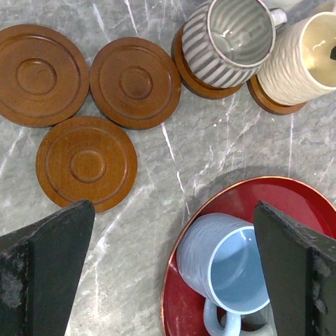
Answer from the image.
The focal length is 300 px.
Question: Is the ribbed cup located at <229, 38> on the gripper's line, within 0.04 m?
Answer: nope

Question: Estimate how far from the lens the ribbed cup located at <229, 38> is. Report lengths in m. Tell me briefly.
Answer: 0.376 m.

